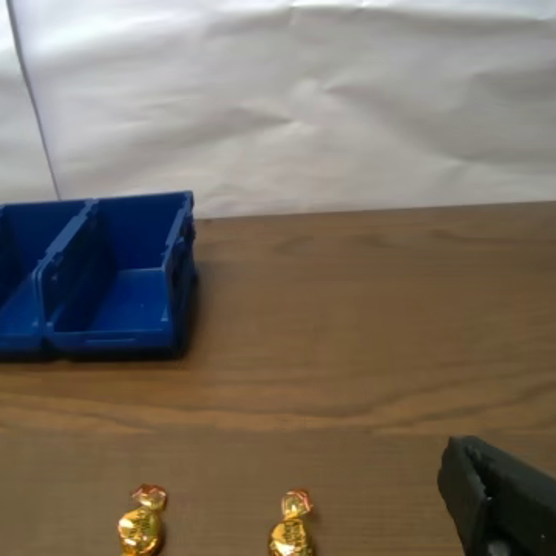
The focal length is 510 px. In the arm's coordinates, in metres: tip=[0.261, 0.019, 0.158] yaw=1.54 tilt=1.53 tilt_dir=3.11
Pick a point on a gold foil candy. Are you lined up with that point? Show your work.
Gold foil candy: at (141, 525)
Spot straight below the gripper: below the image
Error right in the image ≈ -0.057 m
Error up in the image ≈ 0.089 m
Image right, in the arm's axes = (cos(yaw), sin(yaw)) = (cos(1.54), sin(1.54)) = (0.031, 1.000)
Image up, in the arm's axes = (-sin(yaw), cos(yaw)) = (-1.000, 0.031)
Move = error right * image right + error up * image up = -0.057 * (0.031, 1.000) + 0.089 * (-1.000, 0.031) = (-0.091, -0.054) m
New position = tip + move = (0.261, 0.019) + (-0.091, -0.054) = (0.170, -0.035) m
Distance to move = sqrt((-0.091)^2 + (-0.054)^2) = 0.106 m
Lined up (within 0.02 m)? 0.106 >= 0.02, so no
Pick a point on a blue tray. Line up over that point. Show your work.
Blue tray: at (62, 277)
Spot straight below the gripper: below the image
Error right in the image ≈ -0.135 m
Error up in the image ≈ 0.274 m
Image right, in the arm's axes = (cos(yaw), sin(yaw)) = (cos(1.54), sin(1.54)) = (0.031, 1.000)
Image up, in the arm's axes = (-sin(yaw), cos(yaw)) = (-1.000, 0.031)
Move = error right * image right + error up * image up = -0.135 * (0.031, 1.000) + 0.274 * (-1.000, 0.031) = (-0.278, -0.127) m
New position = tip + move = (0.261, 0.019) + (-0.278, -0.127) = (-0.017, -0.108) m
Distance to move = sqrt((-0.278)^2 + (-0.127)^2) = 0.306 m
Already lined up (within 0.02 m)? 0.306 >= 0.02, so no
